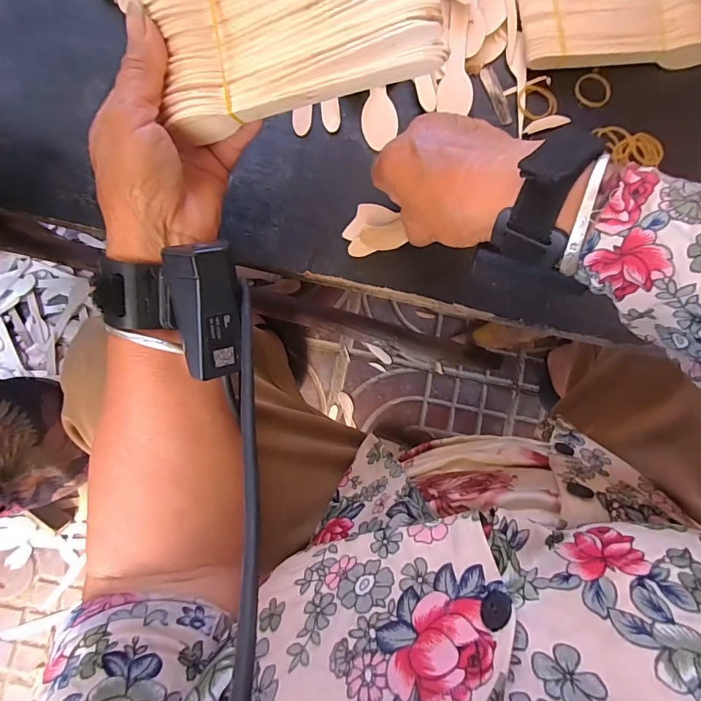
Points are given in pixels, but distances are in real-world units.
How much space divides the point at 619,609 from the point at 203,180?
0.296m

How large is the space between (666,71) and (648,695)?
0.437 metres

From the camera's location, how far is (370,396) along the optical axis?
2.423ft

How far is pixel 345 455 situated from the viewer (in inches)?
14.07

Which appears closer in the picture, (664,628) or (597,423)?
(664,628)

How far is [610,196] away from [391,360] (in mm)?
570

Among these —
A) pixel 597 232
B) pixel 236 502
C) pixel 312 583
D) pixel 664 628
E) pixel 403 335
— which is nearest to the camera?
pixel 664 628

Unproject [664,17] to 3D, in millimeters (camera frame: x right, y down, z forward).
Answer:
(262, -278, 349)

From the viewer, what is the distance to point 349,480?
348 mm

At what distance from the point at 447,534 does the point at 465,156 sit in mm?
198

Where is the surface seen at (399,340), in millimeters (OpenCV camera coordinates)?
(71, -14, 607)

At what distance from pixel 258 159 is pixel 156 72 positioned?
11.3cm

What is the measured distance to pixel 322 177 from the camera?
1.090 ft

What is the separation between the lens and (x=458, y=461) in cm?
32.7

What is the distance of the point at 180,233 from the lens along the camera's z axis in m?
0.232

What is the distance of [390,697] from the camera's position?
15.8cm

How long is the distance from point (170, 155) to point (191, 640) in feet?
0.840

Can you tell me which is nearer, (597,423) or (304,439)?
(304,439)

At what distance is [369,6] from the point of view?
7.28 inches

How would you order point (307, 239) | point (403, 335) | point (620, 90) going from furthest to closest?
point (403, 335), point (620, 90), point (307, 239)

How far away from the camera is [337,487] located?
1.131 ft

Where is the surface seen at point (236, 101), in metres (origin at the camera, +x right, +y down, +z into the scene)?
(-0.060, -0.131, 0.220)

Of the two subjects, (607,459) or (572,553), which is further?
(607,459)
